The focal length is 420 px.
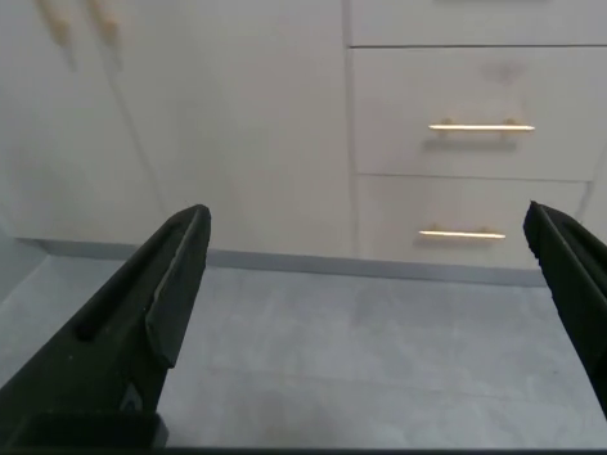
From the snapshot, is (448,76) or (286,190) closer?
(448,76)

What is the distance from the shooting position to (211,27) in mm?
627

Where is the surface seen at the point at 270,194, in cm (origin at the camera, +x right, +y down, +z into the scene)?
(-6.1, -6.3, 81.5)

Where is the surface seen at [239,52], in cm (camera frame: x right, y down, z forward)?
(-9.5, -26.7, 64.2)

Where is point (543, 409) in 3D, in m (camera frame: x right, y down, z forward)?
(0.416, 0.316, 0.686)

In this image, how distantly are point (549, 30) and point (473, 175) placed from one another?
241 millimetres

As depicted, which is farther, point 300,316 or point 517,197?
point 300,316

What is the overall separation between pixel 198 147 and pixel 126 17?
8.97 inches

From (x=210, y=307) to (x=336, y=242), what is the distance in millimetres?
337

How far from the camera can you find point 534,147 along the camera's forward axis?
629 millimetres

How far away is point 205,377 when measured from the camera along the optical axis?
0.833 meters

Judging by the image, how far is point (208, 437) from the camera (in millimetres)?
743

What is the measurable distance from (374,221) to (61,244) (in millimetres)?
833

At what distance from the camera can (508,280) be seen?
88.3 centimetres

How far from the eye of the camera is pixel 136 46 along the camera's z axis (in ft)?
2.213

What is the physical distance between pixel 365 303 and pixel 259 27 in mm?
588

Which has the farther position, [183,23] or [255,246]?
[255,246]

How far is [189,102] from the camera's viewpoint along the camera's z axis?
2.357ft

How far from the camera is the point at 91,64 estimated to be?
2.341 ft

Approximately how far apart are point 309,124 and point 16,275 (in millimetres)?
852

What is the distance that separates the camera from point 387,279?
0.960 m
